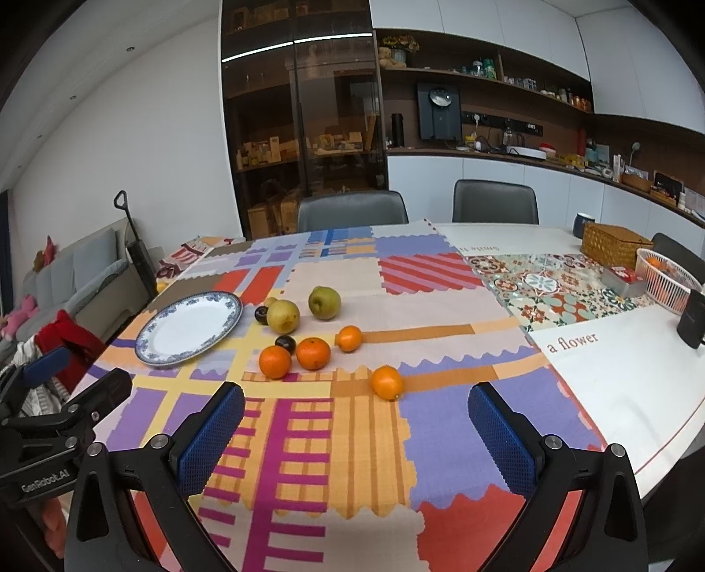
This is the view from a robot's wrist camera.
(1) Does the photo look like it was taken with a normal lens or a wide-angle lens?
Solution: A wide-angle lens
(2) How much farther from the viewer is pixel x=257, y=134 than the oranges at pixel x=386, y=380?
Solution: Depth difference is 98.3 cm.
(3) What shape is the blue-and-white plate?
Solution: The plate is an oval shape.
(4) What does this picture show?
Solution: A gripper reaches over a table with a colorful cloth, where several fruits and a plate are laid out, in a room with cabinets, chairs and a sofa.
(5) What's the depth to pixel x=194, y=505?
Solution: I'd say 16.3 cm.
